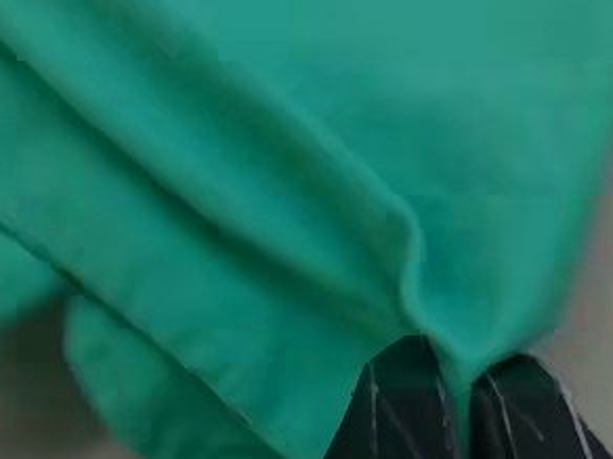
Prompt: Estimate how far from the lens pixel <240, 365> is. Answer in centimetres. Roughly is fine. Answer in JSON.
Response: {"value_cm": 12}

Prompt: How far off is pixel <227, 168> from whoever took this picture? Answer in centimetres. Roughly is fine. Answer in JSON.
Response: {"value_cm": 13}

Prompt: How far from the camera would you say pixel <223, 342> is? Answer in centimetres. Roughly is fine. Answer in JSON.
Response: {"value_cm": 12}

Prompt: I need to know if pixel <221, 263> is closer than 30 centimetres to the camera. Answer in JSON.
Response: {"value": true}

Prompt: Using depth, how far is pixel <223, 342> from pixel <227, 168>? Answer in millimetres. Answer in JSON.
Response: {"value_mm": 28}

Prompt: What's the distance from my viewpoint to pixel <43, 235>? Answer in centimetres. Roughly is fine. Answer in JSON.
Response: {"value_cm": 14}

